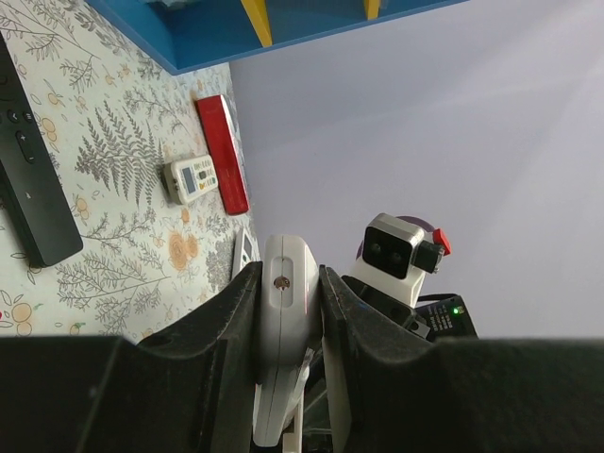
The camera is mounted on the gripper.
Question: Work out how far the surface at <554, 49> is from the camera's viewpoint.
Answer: 0.756m

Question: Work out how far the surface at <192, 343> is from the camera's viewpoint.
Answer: 0.073m

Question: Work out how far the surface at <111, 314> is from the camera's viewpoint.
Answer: 0.291m

